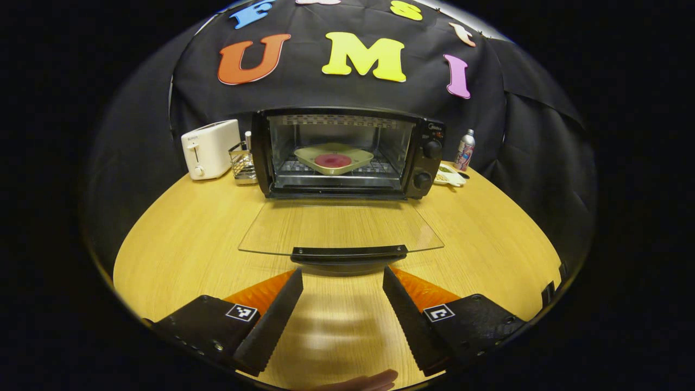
Prompt: Estimate depth: the oven door @ [339, 228].
(A) 7.3 in
(B) 10.7 in
Response: (B)

Prompt: Depth-wise, the black electric oven @ [348, 151] or pixel [325, 276]: which comes first?
(A) pixel [325, 276]
(B) the black electric oven @ [348, 151]
Response: (A)

Prompt: What is the direct line distance between pixel [261, 131] and the oven door @ [339, 228]?
(A) 3.6 in
(B) 5.6 in
(C) 8.6 in
(D) 2.3 in
Response: (C)

Prompt: Tell me which of the white toaster @ [211, 149] and pixel [336, 93] sits nearer to the lens.
(A) pixel [336, 93]
(B) the white toaster @ [211, 149]
Response: (B)

